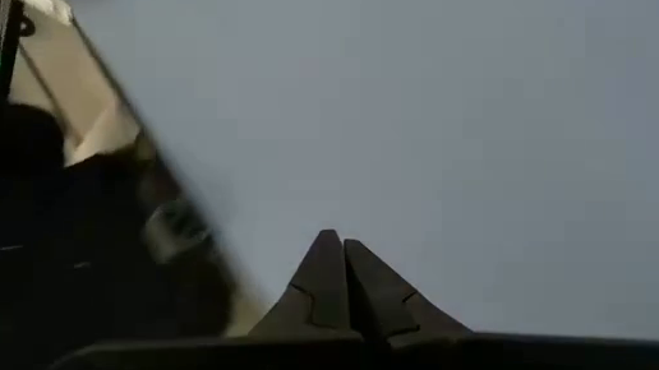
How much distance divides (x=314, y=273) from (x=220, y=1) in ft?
1.13

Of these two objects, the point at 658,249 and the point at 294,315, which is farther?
the point at 658,249

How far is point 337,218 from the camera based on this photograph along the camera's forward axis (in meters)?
0.32

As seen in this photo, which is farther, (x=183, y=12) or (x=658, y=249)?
(x=183, y=12)

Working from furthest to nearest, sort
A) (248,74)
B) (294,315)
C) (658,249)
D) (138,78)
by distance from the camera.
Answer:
(138,78) > (248,74) > (658,249) > (294,315)

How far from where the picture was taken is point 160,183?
1.433ft

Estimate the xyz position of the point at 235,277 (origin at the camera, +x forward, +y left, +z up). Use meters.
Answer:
(0.394, 0.091, -0.089)

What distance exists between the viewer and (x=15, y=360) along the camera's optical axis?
33.2 cm

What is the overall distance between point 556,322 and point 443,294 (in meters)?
0.06

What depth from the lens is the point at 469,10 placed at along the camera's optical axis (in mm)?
245

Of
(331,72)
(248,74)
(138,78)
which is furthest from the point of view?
(138,78)

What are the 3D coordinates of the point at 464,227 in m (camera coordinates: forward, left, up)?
(0.260, -0.082, -0.026)

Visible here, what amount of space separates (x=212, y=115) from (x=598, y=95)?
29.9 centimetres

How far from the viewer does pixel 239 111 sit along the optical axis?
36.4 cm

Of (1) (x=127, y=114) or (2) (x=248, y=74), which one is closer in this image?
(2) (x=248, y=74)

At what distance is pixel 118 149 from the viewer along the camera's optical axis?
1.522 feet

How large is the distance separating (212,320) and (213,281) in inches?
1.51

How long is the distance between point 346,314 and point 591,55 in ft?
0.69

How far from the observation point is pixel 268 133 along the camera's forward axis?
348mm

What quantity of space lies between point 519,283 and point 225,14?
0.31 metres

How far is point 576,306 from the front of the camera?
0.748 feet

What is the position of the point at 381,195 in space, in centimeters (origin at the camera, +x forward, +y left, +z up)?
(29.3, -3.5, -0.8)

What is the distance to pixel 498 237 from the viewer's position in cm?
24.8
